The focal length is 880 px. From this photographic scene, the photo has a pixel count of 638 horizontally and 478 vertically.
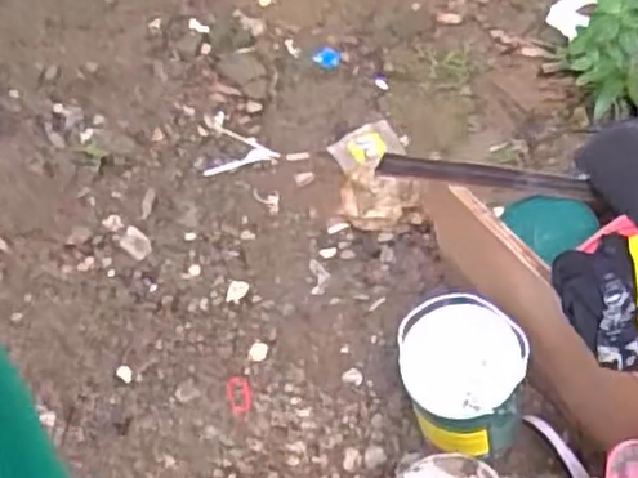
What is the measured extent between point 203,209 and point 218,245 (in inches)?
4.11

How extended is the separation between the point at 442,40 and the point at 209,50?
54.1 centimetres

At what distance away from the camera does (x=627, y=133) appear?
1.200m

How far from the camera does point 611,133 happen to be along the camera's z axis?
3.979 feet

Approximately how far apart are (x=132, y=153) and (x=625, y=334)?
3.870 feet

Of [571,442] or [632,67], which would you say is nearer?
[571,442]

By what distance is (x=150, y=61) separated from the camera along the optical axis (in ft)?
6.850

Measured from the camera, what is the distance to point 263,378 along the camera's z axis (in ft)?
5.100

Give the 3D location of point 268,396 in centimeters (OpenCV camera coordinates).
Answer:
(-8.3, 26.9, 153.4)

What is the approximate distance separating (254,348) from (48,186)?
2.110 feet

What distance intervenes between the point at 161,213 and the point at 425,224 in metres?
0.541

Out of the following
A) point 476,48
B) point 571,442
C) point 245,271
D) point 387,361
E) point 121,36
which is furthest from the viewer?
point 121,36

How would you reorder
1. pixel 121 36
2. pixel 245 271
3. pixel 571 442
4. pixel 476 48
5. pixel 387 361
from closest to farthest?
pixel 571 442 → pixel 387 361 → pixel 245 271 → pixel 476 48 → pixel 121 36

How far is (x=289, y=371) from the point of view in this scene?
1.558m

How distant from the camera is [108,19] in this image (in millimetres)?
2231

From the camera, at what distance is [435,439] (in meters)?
1.400

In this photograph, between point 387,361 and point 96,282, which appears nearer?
point 387,361

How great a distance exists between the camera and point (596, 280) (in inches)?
43.69

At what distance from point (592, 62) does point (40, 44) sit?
131.8cm

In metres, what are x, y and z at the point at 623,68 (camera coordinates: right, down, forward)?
(0.574, -0.322, 1.590)

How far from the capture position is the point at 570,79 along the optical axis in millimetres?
1751

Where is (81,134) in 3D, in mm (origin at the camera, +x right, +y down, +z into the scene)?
(-499, -224, 1955)

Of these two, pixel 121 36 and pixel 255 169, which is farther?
pixel 121 36
